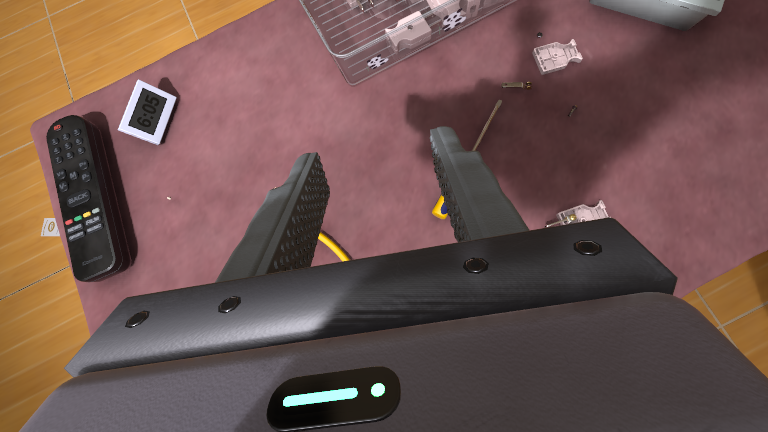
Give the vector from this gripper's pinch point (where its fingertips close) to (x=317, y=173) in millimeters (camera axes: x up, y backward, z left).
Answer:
(-7, 14, 28)

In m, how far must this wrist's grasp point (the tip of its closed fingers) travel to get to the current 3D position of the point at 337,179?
0.20

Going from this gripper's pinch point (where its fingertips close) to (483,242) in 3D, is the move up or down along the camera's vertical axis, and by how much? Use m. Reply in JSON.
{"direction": "down", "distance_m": 0.033}

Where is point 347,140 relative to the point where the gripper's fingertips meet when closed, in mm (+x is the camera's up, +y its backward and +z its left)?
(55, -206, 36)

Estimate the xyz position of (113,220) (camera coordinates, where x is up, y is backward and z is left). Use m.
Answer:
(-0.005, -0.373, 0.282)

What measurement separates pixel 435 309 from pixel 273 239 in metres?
0.07

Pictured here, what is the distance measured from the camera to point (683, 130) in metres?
0.36

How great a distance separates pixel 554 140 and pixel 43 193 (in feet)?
4.20

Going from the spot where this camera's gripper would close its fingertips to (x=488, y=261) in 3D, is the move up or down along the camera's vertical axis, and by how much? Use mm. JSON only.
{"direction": "down", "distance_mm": 36}

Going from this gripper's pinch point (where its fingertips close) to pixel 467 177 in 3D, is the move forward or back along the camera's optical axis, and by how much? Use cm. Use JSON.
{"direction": "back", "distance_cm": 6.2}

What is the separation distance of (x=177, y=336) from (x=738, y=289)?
1.11m

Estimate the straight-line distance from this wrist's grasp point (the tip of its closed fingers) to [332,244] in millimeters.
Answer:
190

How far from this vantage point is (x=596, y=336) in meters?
0.05

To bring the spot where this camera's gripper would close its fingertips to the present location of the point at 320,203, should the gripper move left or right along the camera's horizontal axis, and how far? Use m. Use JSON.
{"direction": "left", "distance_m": 0.027}

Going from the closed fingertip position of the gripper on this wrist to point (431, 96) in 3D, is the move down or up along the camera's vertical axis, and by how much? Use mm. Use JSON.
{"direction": "up", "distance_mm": 104}

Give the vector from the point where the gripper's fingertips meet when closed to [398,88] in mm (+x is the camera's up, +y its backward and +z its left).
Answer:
(114, -215, -19)

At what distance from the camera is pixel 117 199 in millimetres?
397

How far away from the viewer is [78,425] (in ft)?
0.18

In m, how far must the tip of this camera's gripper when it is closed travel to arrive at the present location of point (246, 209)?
0.24

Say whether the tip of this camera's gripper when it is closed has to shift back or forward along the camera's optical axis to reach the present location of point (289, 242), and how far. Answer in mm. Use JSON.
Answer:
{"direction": "back", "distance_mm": 64}
